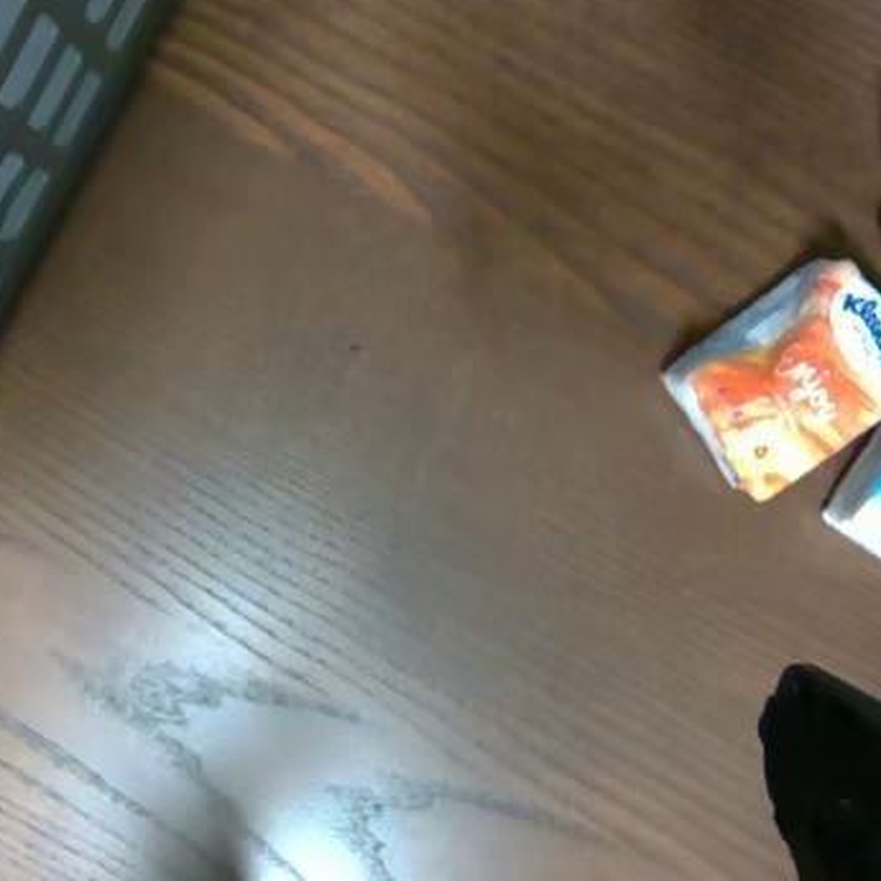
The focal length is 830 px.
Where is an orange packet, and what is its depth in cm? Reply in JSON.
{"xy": [813, 366], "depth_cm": 27.1}
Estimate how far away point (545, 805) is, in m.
0.315
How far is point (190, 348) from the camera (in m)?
0.318
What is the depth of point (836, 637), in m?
0.307
